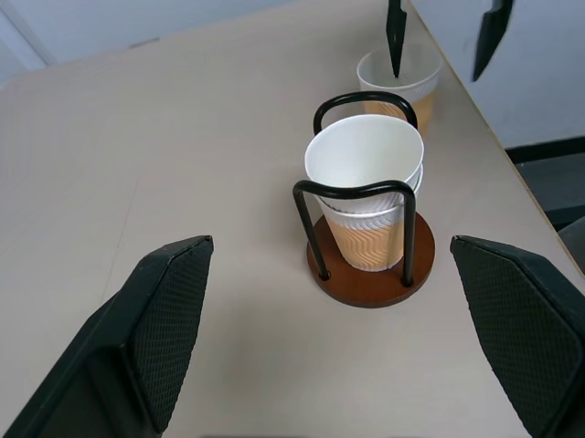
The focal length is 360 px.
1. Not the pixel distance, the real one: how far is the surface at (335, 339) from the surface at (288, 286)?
6.1 centimetres
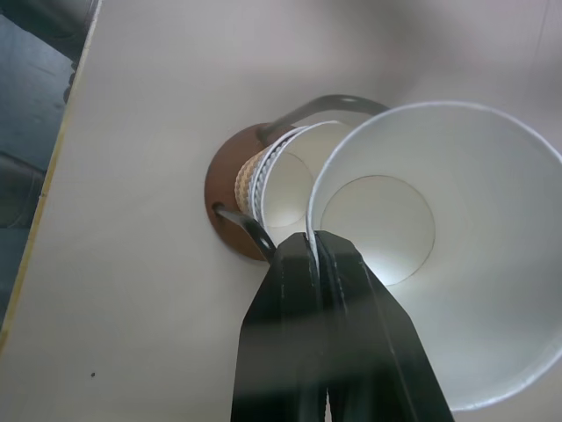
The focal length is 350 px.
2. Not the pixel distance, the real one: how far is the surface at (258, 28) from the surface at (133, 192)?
16.3 centimetres
